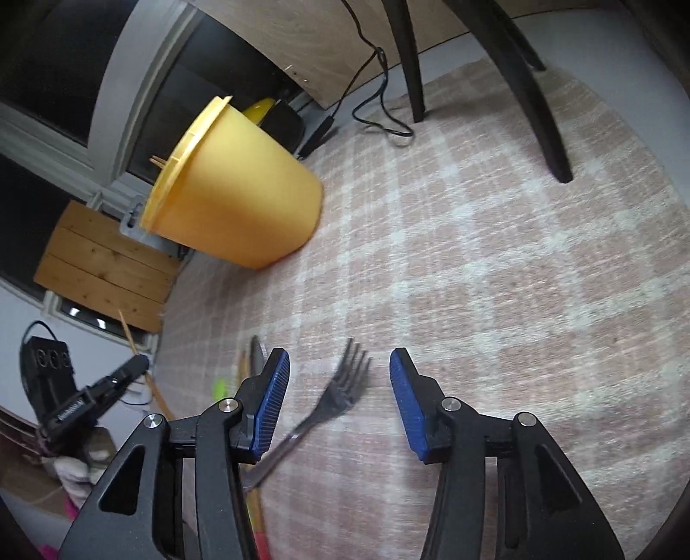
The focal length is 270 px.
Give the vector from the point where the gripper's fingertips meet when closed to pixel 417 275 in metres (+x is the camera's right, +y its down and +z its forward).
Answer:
(0.044, -0.043, 0.023)

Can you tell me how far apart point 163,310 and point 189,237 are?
57.2 centimetres

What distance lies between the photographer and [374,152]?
0.228 meters

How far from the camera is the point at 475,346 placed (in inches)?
4.51

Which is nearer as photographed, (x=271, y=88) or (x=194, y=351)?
(x=194, y=351)

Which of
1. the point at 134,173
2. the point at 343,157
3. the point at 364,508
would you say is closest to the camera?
the point at 364,508

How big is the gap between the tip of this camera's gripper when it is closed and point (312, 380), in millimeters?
60

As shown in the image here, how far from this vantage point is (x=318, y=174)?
282 millimetres

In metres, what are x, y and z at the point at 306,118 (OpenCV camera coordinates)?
(-0.062, -0.304, 0.410)

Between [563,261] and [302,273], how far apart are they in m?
0.195

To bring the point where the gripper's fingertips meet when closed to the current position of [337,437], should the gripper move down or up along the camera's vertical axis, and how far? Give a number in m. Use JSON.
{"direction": "down", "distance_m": 0.057}

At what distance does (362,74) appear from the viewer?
0.307 metres

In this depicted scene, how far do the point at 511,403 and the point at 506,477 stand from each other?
48 mm

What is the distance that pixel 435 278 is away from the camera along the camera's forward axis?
143mm

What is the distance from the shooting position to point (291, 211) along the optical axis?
21.7 cm

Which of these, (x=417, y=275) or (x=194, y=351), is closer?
(x=417, y=275)

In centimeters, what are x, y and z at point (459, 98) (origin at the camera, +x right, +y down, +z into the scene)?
(10.7, -16.9, 17.7)

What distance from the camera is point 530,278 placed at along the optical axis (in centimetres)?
10.5

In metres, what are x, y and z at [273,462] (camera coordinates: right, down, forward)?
(-0.053, 0.139, 0.171)

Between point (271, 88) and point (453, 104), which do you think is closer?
point (453, 104)

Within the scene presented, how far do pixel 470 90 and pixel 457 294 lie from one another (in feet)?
0.639

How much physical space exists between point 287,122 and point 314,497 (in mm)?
443

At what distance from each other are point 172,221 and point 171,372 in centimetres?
36.9

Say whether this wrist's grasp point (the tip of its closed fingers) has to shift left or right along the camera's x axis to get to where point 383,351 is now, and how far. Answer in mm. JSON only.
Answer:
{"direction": "right", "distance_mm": 23}

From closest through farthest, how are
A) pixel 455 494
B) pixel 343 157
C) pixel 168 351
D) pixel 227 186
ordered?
1. pixel 455 494
2. pixel 227 186
3. pixel 343 157
4. pixel 168 351

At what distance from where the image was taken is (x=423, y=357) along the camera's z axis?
0.131 m

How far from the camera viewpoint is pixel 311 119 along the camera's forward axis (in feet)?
1.279
